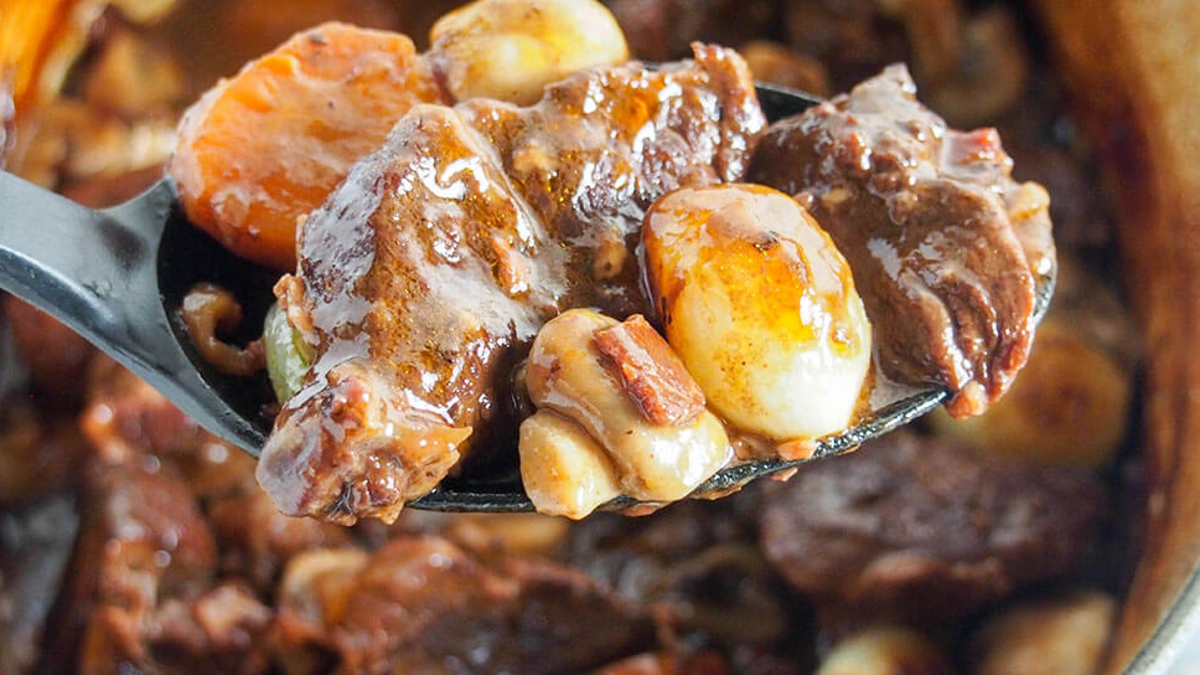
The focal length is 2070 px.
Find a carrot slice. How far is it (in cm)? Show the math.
Location: (291, 134)
Edges: (191, 220), (404, 36)
Span in pixels = √((404 − 191)² + (220 − 36)²) = 281 px
True span ≈ 3.2 cm
Depth = focal length × true span / span in pixels = 2070 × 3.2 / 281 = 23.6 cm
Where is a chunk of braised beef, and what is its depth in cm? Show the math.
Location: (487, 253)
Edges: (262, 483), (724, 49)
Span in pixels = √((724 − 262)² + (483 − 49)²) = 634 px
True span ≈ 6.6 cm
Depth = focal length × true span / span in pixels = 2070 × 6.6 / 634 = 21.5 cm
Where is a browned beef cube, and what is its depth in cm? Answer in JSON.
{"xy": [464, 637], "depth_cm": 28.3}
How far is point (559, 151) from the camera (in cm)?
22.2
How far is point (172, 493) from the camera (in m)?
0.292
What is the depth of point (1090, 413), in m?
0.287
